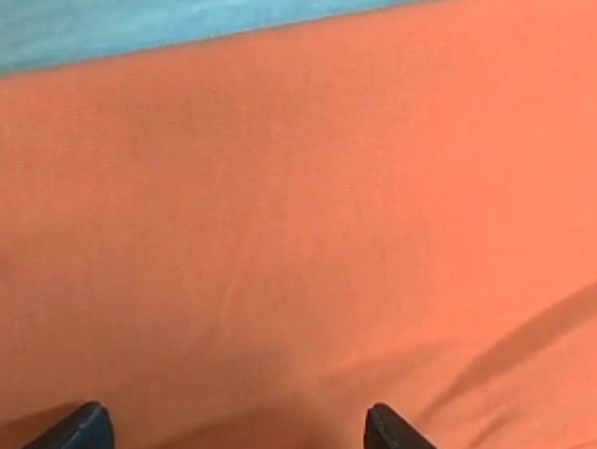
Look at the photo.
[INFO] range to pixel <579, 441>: 19.8cm
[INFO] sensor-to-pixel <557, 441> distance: 19.4cm
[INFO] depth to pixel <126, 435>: 15.1cm
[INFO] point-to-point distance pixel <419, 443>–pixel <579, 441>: 9.6cm
